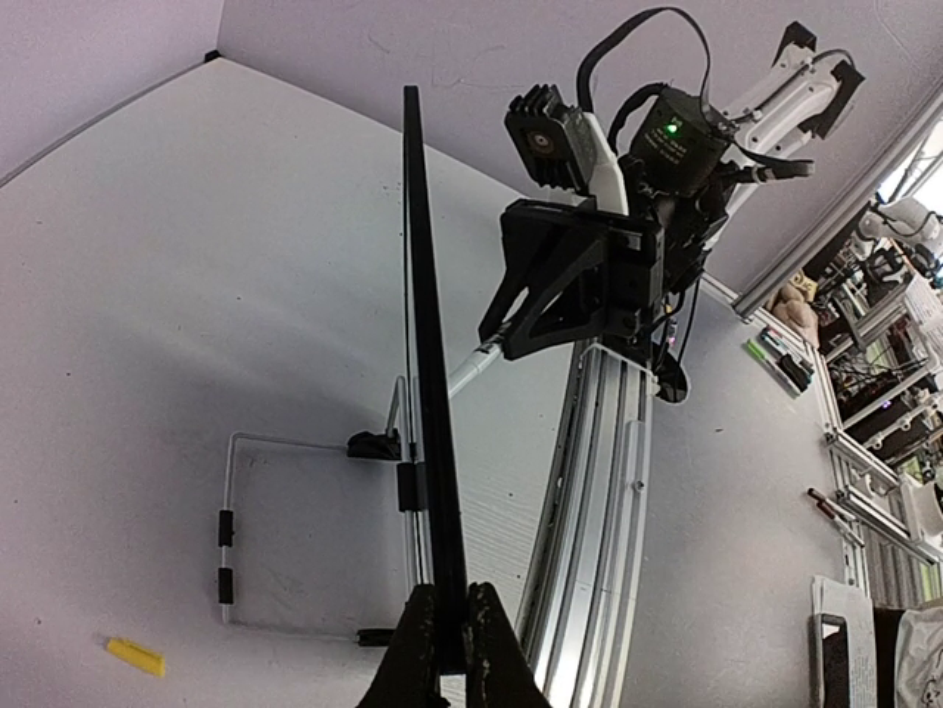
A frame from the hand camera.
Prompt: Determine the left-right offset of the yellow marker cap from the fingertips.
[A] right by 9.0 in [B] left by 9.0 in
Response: B

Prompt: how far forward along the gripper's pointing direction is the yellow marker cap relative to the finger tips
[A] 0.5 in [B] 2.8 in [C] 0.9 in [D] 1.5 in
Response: B

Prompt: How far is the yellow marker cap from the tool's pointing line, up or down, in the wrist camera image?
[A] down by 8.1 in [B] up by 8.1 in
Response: A

